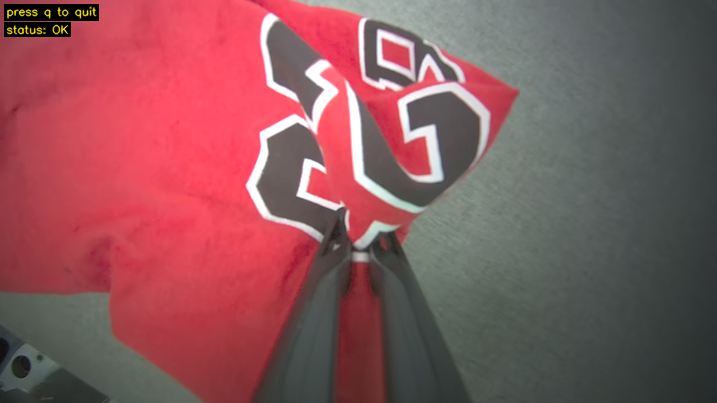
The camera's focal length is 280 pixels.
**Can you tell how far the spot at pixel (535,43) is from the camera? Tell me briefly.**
Estimated at 16 centimetres.

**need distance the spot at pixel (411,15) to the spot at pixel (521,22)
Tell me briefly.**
Roughly 7 centimetres.

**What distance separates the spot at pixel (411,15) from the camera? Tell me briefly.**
Approximately 15 centimetres.

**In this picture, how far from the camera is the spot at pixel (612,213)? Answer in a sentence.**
I'd estimate 16 centimetres.

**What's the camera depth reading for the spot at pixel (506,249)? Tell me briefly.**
15 centimetres.

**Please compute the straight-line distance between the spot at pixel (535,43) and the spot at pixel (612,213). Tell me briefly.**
Approximately 11 centimetres.

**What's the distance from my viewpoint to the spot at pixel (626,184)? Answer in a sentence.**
The camera is 17 centimetres from the spot at pixel (626,184).

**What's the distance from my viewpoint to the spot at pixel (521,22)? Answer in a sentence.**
The spot at pixel (521,22) sits about 16 centimetres away.

